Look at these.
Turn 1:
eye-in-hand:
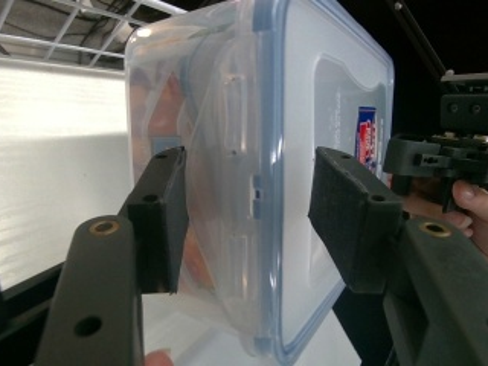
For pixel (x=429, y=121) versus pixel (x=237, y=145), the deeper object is pixel (x=429, y=121).
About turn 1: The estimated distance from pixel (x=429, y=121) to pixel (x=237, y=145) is 1194mm.
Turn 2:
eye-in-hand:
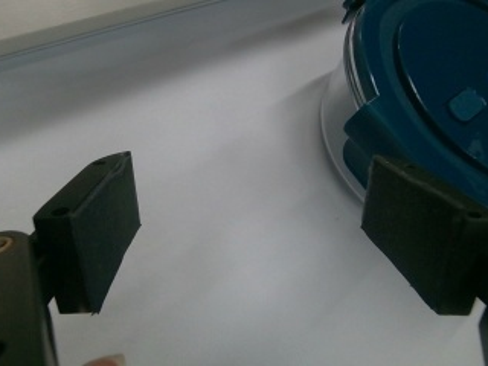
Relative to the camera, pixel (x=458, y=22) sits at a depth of 176mm.
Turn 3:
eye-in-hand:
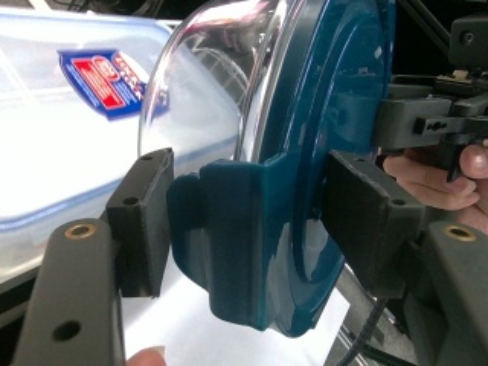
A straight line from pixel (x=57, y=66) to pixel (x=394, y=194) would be 176mm long.
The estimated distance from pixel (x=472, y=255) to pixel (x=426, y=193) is 185mm.
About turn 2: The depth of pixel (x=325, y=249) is 181mm.
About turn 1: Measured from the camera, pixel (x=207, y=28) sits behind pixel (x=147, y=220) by 36mm.
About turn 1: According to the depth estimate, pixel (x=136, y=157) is 155mm from the camera.
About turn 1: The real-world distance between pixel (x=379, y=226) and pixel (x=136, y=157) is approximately 113mm.
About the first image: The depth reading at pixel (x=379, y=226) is 81mm.
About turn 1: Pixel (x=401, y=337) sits 71mm from the camera.
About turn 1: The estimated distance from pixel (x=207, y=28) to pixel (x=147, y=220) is 74mm.
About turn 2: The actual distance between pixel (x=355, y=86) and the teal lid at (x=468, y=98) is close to 52mm.
